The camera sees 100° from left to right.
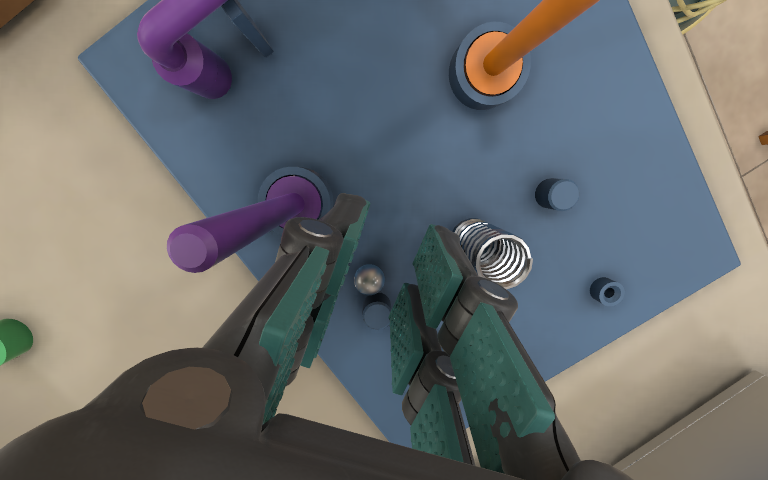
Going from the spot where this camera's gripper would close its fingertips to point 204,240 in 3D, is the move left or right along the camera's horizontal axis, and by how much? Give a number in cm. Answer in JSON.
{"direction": "left", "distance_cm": 3.3}

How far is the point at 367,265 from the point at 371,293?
0.014m

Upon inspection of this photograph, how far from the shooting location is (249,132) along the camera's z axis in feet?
0.519

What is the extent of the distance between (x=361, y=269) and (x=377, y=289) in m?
0.013

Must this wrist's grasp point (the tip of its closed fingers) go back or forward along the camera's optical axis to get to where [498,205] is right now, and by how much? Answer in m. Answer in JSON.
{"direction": "forward", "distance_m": 0.043}

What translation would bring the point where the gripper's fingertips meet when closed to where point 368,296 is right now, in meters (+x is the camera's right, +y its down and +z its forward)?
(-0.006, 0.014, 0.048)

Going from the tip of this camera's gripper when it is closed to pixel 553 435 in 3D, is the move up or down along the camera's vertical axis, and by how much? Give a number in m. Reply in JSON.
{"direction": "down", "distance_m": 0.017}

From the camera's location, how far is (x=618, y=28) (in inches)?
6.13

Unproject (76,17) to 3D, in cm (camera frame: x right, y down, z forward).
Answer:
(-14.4, -10.4, 15.2)

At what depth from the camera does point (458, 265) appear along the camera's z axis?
0.345 ft

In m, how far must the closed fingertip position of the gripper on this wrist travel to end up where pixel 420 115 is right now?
0.087

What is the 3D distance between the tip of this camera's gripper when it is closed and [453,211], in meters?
0.066

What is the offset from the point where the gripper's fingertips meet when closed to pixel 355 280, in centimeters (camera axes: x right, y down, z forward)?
(-1.2, 0.4, 3.6)

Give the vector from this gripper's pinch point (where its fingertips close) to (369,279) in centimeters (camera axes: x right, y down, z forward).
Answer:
(-0.5, 0.3, 3.2)

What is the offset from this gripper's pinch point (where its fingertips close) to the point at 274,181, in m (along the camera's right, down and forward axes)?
(-0.049, -0.044, 0.023)

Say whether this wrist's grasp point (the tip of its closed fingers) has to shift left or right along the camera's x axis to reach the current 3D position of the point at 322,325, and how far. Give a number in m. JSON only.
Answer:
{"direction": "left", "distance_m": 0.017}

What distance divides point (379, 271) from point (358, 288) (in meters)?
0.014

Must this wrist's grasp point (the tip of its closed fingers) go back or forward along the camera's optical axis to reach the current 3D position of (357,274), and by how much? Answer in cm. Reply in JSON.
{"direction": "forward", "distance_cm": 3.6}

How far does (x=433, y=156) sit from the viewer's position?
164mm

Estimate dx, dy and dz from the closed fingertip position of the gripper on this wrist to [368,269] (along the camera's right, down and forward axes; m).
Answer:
(-0.006, -0.002, 0.035)
